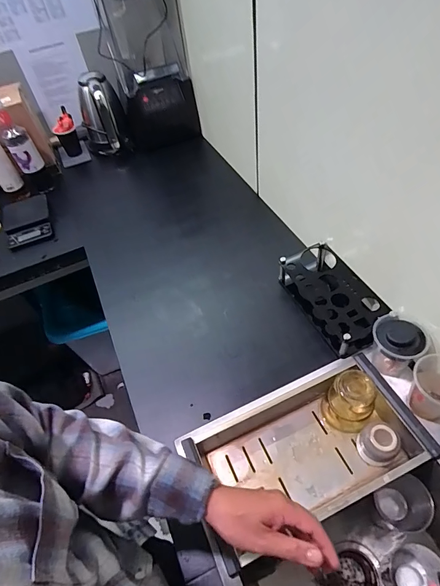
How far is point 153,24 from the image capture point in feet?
3.44

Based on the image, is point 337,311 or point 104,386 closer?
point 337,311

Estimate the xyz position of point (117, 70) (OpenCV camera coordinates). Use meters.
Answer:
(-0.327, -0.707, 1.121)

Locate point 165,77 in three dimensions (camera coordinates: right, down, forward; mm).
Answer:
(-185, -723, 1184)

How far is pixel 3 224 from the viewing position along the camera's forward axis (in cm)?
107.2

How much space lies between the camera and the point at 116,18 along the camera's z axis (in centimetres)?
104.7

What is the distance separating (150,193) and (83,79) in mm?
419

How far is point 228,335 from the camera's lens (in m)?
0.79

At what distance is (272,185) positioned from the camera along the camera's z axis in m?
1.02

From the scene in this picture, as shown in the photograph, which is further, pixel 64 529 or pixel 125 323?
pixel 125 323

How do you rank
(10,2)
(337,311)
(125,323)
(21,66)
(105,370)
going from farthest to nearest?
(105,370) > (21,66) > (10,2) > (125,323) > (337,311)

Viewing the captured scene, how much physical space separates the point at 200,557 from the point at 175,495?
0.20 meters

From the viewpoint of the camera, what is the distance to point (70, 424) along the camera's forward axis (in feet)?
1.47

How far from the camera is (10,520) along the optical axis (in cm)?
25.9

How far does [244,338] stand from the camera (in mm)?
782

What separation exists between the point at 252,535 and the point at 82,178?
1212 mm

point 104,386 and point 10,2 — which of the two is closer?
point 10,2

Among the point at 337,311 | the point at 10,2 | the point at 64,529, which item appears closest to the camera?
the point at 64,529

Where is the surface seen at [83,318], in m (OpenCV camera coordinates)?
(-0.559, 0.105, 1.446)

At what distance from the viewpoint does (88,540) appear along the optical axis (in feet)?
1.31

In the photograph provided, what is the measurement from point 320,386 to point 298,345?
10.1 centimetres

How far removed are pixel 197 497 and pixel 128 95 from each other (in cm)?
119.8

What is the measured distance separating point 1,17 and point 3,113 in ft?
1.18
